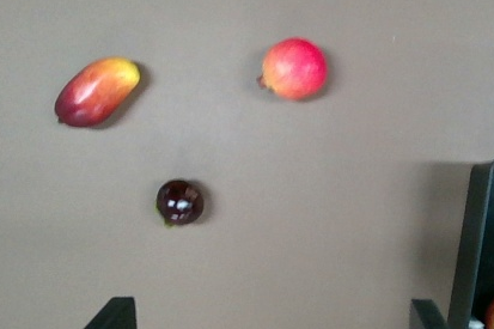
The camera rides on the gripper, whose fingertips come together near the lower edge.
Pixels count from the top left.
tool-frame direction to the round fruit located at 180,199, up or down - down
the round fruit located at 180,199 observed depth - 58.1cm
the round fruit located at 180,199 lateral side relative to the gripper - left
